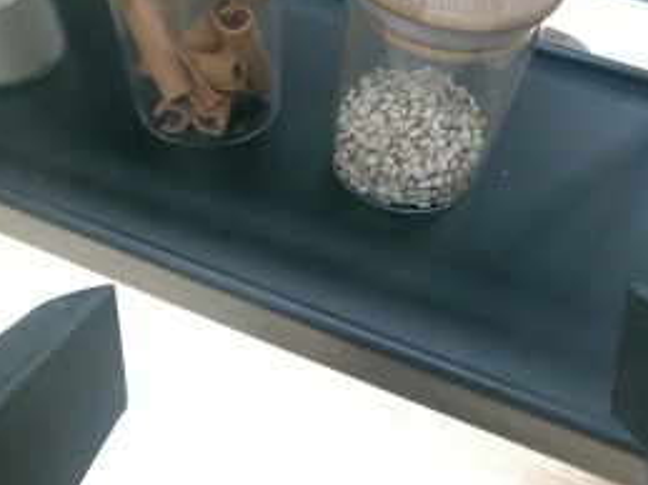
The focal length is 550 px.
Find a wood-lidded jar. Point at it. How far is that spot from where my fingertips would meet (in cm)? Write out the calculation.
Where the fingertips would meet: pixel (362, 301), depth ≈ 11.2 cm
Wood-lidded jar: pixel (439, 36), depth ≈ 15.4 cm
Ahead = object depth − fingertip depth = 15.4 − 11.2 = 4.2 cm
Right of the fingertips ≈ 2.5 cm
Down from the fingertips ≈ -7.3 cm
Distance = √(ahead² + right² + down²) = √(4.2² + 2.5² + (-7.3)²) = 8.8 cm
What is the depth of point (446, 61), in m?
0.162
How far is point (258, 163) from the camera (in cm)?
22.8
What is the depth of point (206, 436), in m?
0.178
